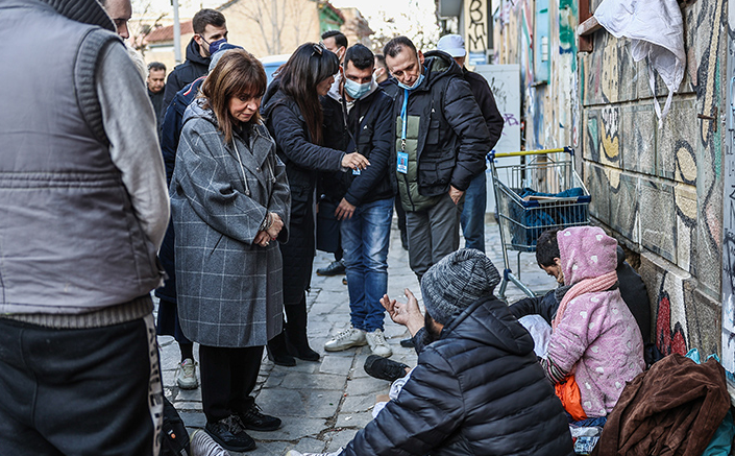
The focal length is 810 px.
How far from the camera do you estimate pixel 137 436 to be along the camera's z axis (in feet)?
6.73

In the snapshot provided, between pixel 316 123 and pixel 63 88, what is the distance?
318cm

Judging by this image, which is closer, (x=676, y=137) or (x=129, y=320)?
(x=129, y=320)

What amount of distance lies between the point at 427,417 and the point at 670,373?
1371 millimetres

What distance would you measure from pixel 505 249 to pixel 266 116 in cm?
212

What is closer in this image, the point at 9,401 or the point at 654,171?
the point at 9,401

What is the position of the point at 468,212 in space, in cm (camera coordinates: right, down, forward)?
(77, -12, 620)

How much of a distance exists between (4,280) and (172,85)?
3532mm

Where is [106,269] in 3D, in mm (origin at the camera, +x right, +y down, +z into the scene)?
(-627, 100, 1934)

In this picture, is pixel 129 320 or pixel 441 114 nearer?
pixel 129 320

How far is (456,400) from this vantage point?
2488 mm

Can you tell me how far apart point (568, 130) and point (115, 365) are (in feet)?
22.3

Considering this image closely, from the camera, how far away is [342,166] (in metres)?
4.82

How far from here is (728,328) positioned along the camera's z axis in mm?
3584

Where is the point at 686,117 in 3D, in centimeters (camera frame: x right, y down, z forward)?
(163, -56, 420)

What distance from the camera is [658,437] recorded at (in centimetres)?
329

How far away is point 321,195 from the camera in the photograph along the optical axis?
18.1 ft

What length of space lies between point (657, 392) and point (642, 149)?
7.06 feet

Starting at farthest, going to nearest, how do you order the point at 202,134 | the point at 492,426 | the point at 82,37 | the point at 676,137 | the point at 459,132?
the point at 459,132
the point at 676,137
the point at 202,134
the point at 492,426
the point at 82,37

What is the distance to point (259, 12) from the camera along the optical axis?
41.2m

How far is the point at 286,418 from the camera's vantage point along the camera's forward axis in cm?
434

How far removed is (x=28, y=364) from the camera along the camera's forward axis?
195 centimetres

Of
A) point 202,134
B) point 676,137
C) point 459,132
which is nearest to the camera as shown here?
point 202,134
